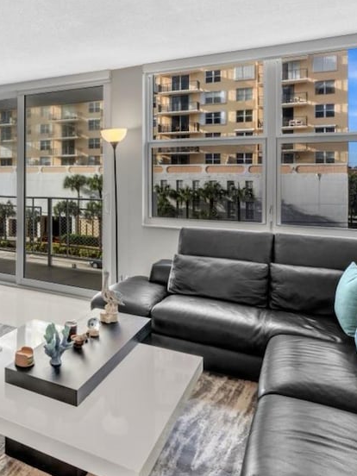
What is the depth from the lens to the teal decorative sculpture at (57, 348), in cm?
189.5
